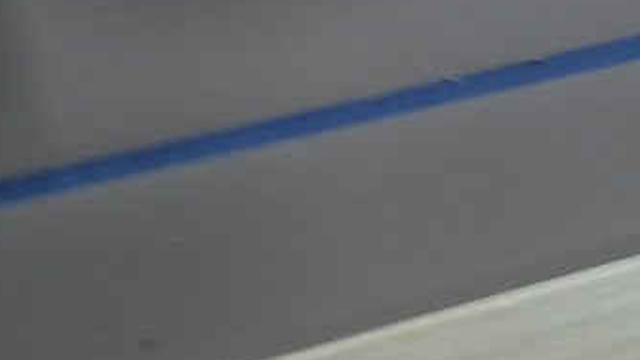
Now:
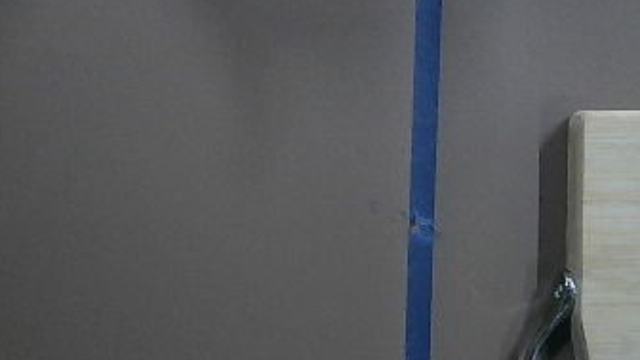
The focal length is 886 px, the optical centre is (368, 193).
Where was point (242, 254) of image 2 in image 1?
out of view
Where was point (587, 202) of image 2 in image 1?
out of view
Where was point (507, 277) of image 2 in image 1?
out of view
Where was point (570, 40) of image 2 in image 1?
out of view
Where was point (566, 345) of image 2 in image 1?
out of view
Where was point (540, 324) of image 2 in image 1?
out of view
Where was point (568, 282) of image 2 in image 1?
out of view
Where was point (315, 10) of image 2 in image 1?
out of view
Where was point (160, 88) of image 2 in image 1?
out of view
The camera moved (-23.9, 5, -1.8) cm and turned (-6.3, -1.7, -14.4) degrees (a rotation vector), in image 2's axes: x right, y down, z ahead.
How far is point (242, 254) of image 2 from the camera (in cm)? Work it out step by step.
In image 1: out of view, so can't triangulate
Depth: about 33.9 cm
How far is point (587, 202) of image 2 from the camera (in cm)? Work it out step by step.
In image 1: out of view, so can't triangulate
Depth: about 33.3 cm
